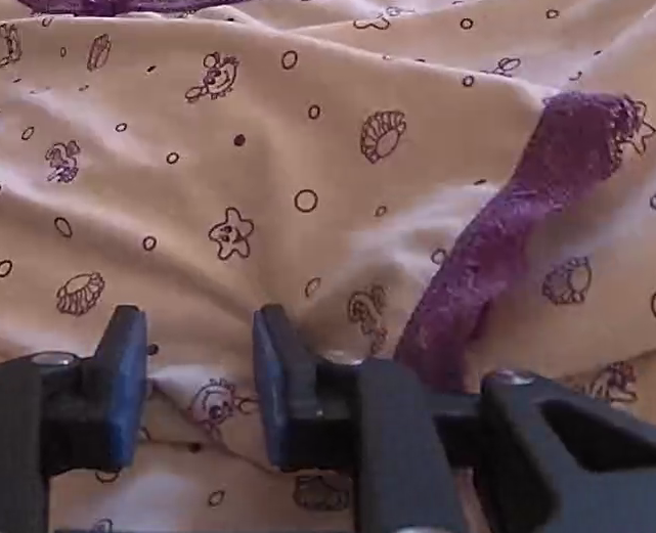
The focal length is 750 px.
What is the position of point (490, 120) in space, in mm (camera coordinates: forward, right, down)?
(171, 38, -32)

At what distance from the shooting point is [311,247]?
0.163 m

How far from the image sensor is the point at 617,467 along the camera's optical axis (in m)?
0.076

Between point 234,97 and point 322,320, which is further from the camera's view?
point 234,97

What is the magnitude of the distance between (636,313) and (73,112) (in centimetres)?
16.2

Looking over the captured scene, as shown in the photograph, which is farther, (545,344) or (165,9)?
(165,9)

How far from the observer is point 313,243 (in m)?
0.163

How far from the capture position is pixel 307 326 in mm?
148

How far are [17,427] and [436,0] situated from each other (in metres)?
0.194

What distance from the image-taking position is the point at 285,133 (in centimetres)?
18.4

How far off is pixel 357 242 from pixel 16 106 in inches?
5.13

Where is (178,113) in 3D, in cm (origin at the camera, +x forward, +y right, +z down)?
(19.8, -4.0, -4.1)

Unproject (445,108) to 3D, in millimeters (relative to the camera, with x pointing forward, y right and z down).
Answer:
(175, 28, -36)

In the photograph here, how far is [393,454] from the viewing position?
0.252 ft

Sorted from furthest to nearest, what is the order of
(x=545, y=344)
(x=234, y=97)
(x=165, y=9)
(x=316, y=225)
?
1. (x=165, y=9)
2. (x=234, y=97)
3. (x=316, y=225)
4. (x=545, y=344)

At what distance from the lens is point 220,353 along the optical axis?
0.498ft

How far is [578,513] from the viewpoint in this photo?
0.063m

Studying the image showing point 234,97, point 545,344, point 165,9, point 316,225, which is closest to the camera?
point 545,344

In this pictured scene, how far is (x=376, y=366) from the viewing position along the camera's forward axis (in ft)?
0.330

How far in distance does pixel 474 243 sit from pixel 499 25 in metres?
0.090

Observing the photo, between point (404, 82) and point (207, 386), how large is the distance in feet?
0.288

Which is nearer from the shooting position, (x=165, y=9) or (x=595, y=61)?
(x=595, y=61)

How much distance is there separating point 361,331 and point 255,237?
0.126 ft
